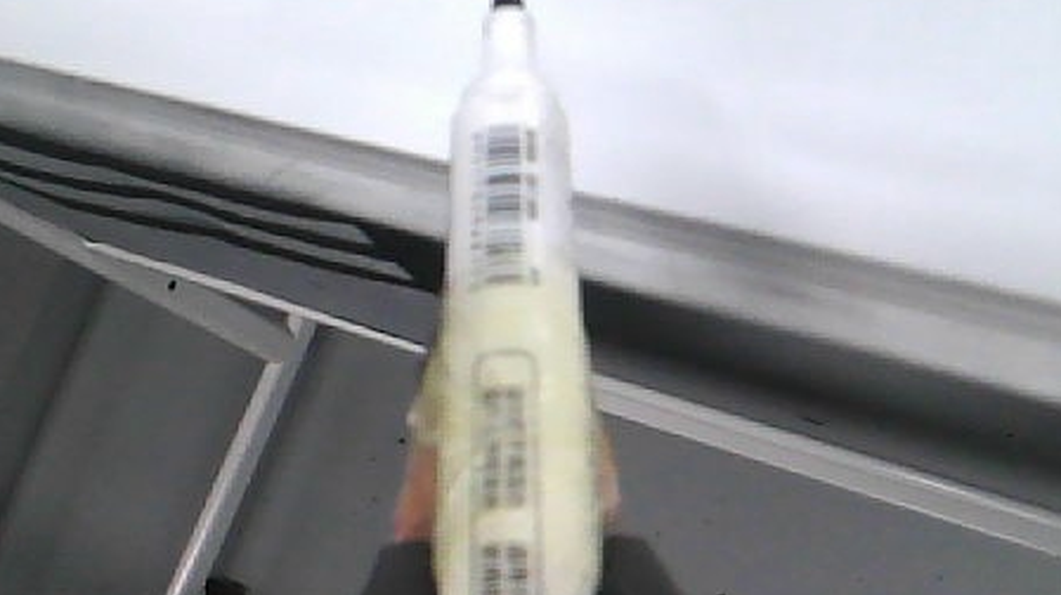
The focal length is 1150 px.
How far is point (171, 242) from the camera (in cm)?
63.4
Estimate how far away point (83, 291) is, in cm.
135.7
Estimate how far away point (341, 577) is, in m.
1.17
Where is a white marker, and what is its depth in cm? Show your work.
Pixel: (516, 518)
Opposite edges: (441, 449), (597, 447)
Size in the image = sqrt((597 - 441)**2 + (449 - 447)**2) = 156 px
Real size ~ 1.5 cm
Depth = focal length * real size / size in the image = 1150 * 1.5 / 156 = 11.1 cm
